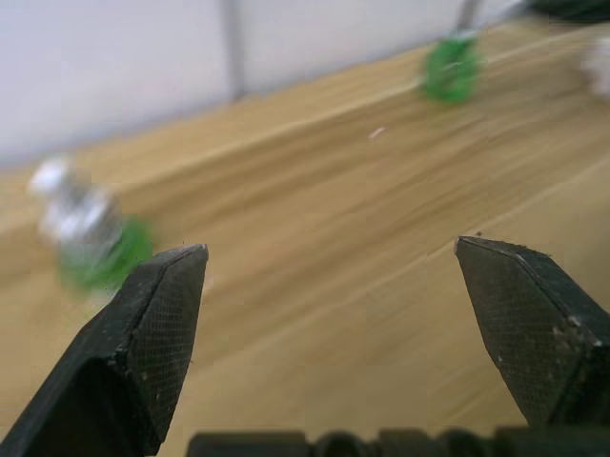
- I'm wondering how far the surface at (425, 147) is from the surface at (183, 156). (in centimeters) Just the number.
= 18
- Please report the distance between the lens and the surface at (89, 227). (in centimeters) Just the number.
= 16
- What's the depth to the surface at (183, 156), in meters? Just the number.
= 0.27
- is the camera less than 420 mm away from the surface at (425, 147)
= yes
